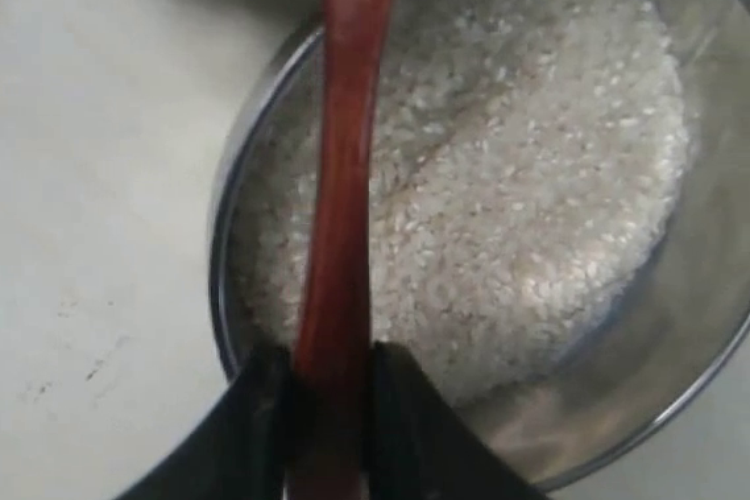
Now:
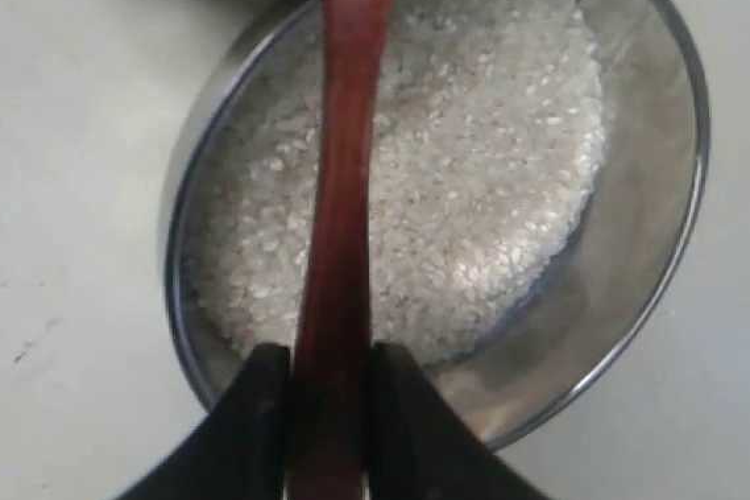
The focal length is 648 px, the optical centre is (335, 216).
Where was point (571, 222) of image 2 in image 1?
[654, 232]
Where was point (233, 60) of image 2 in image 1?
[271, 73]
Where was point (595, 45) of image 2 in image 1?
[669, 38]
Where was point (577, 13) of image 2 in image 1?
[646, 5]
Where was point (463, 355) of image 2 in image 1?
[538, 377]
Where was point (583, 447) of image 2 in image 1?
[685, 479]
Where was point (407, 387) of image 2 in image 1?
on the gripper
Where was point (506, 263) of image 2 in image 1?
[582, 277]
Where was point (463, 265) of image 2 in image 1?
[533, 281]
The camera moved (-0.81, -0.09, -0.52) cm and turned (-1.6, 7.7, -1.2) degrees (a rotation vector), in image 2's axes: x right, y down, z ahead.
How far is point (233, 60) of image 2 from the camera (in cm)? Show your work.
Same point in image 1: (271, 73)
Lens distortion: small
Corrected for the turn = (271, 73) rotated by (1.6, -7.7, 1.2) degrees = (184, 48)
Shift in x = 184 - 233 = -49 px
Pixels from centre = 184 - 335 = -151 px
Depth = (focal length × move right - pixels from centre × move ahead) / shift = (648 × (-0.81) - (-151) × (-0.52)) / (-49) = (-524.88 - 78.52) / (-49) = -603.4 / (-49) = 12.3 cm
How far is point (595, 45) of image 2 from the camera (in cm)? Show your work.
Same point in image 1: (669, 38)
Lens distortion: small
Corrected for the turn = (669, 38) rotated by (1.6, -7.7, 1.2) degrees = (571, 35)
Shift in x = 571 - 595 = -24 px
Pixels from centre = 571 - 335 = 236 px
Depth = (focal length × move right - pixels from centre × move ahead) / shift = (648 × (-0.81) - 236 × (-0.52)) / (-24) = (-524.88 - (-122.72)) / (-24) = -402.16 / (-24) = 16.8 cm
